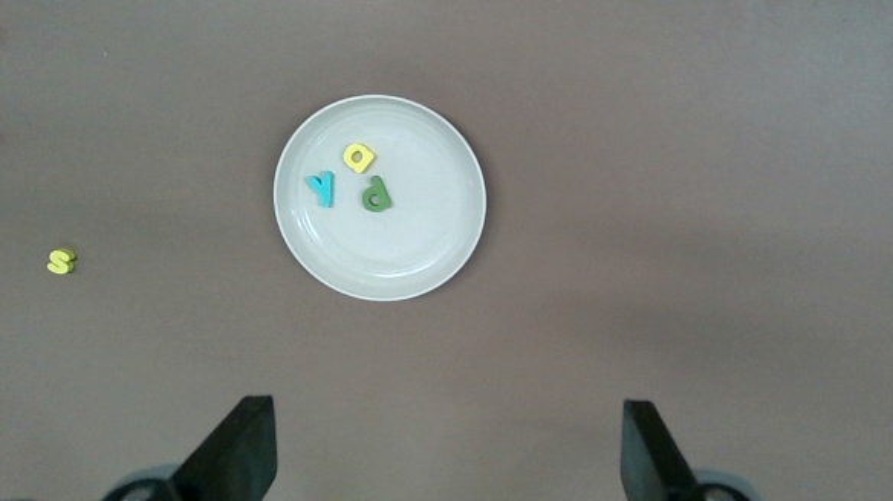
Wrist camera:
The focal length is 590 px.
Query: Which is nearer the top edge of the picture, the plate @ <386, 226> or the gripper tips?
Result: The plate @ <386, 226> is closer to the top edge than the gripper tips.
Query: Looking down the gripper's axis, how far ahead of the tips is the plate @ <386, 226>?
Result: Depth-wise, along the approach, the plate @ <386, 226> lies in front of the fingers by 42 centimetres.
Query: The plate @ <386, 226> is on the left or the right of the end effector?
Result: To grasp the plate @ <386, 226>, the jaws have to slide left.
